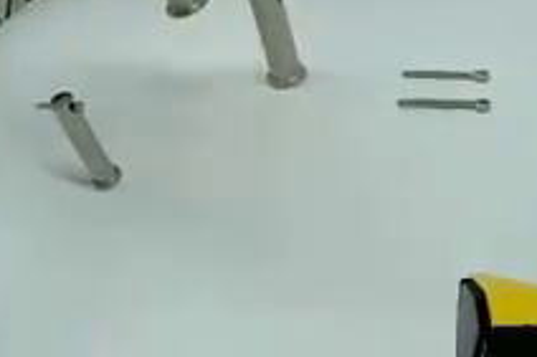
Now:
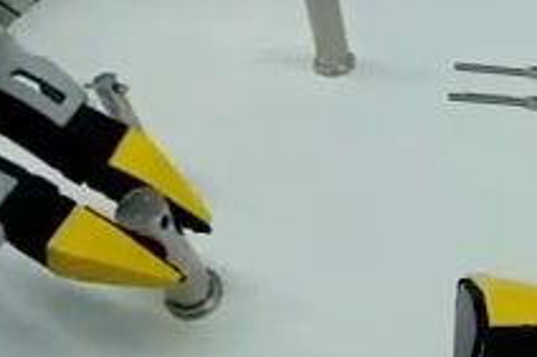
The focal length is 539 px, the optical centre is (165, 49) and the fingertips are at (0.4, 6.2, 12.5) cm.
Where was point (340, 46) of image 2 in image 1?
[291, 59]
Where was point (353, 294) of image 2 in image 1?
[309, 298]
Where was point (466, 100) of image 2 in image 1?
[413, 106]
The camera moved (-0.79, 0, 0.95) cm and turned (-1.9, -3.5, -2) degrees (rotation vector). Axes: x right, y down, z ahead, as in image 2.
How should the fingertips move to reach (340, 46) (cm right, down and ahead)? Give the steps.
In image 1: (291, 59)
Lens distortion: too large to triangulate
Depth ≈ 30.6 cm
Right of the camera ≈ 10.3 cm
Down from the camera ≈ -0.1 cm
Offset = (right, down, depth) − fingertips = (10.3, -0.1, 30.6) − (0.4, 6.2, 12.5) = (9.9, -6.3, 18.1) cm
Is that point where the fingertips would close? no
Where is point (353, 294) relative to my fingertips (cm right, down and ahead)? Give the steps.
In image 1: (309, 298)
Lens distortion: too large to triangulate
Depth ≈ 19.1 cm
Right of the camera ≈ 7.5 cm
Down from the camera ≈ 9.9 cm
Offset = (right, down, depth) − fingertips = (7.5, 9.9, 19.1) − (0.4, 6.2, 12.5) = (7.1, 3.7, 6.6) cm
Is that point where the fingertips would close? no
